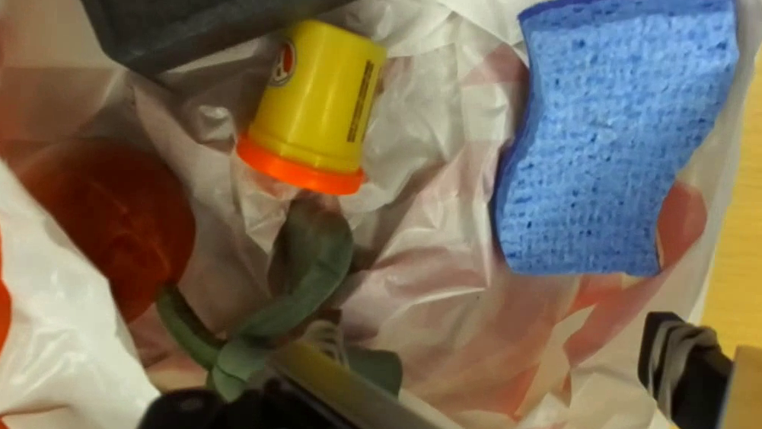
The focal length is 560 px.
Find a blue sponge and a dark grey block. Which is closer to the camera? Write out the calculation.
Blue sponge: at (613, 134), depth ≈ 21.4 cm
Dark grey block: at (204, 12), depth ≈ 17.4 cm
Compare the depths: 17.4 < 21.4
Closer to the camera: dark grey block
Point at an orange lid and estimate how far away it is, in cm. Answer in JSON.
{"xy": [303, 168], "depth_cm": 20.6}
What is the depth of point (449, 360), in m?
0.28
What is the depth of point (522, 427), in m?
0.27
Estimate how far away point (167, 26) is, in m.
0.17
